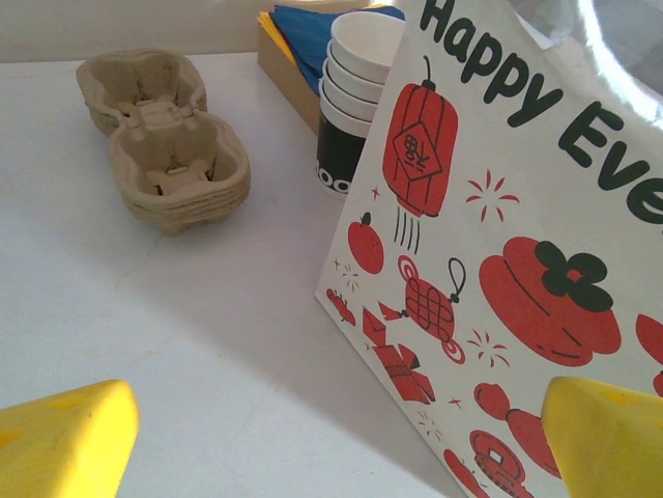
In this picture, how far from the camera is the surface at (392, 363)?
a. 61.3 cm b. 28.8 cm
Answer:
b.
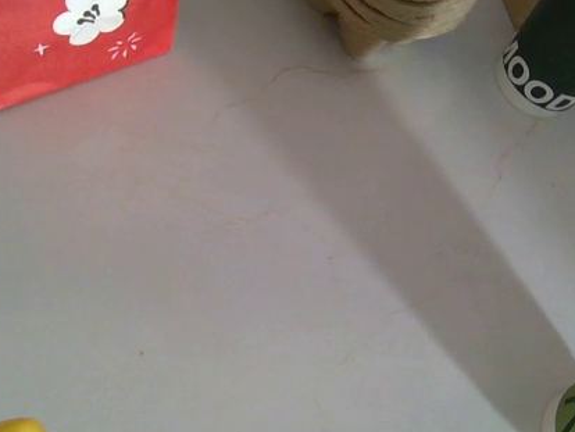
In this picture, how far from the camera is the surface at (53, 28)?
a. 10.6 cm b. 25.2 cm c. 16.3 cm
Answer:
b.
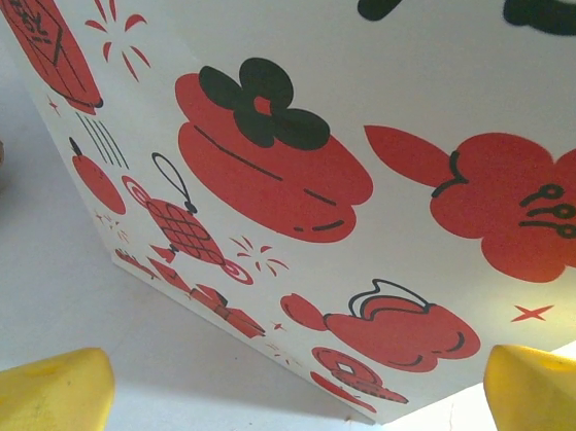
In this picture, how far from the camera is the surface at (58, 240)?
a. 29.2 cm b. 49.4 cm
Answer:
a.
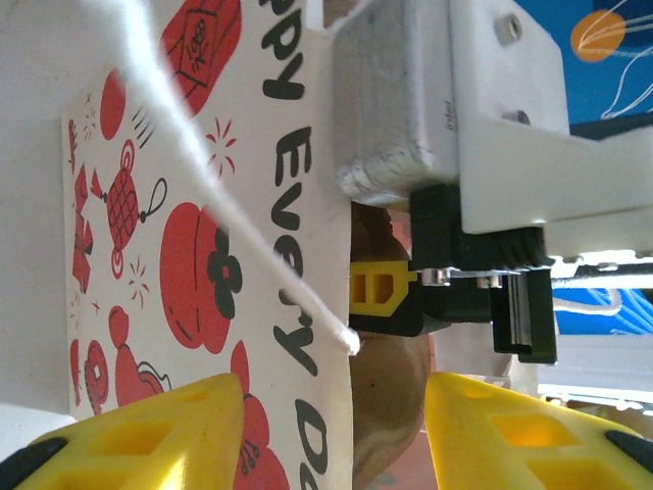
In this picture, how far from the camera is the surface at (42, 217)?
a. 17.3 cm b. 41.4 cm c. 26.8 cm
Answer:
c.
